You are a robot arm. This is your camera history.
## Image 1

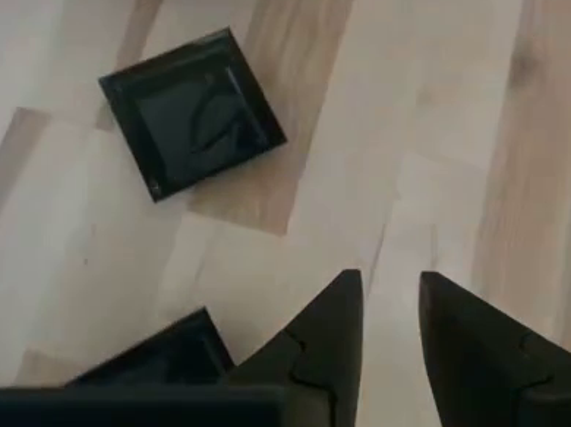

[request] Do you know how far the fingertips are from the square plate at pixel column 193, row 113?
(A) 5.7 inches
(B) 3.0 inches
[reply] A
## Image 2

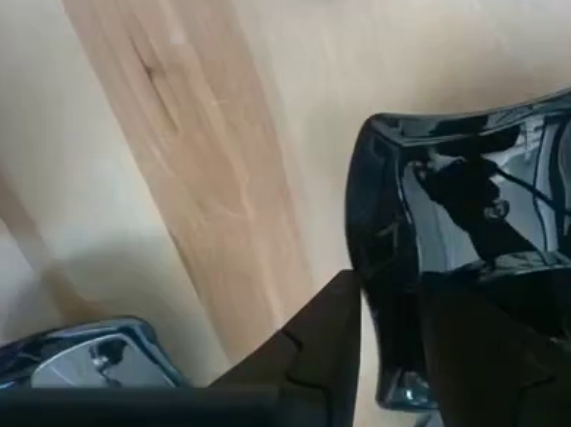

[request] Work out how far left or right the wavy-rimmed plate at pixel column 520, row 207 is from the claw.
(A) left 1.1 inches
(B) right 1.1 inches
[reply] B
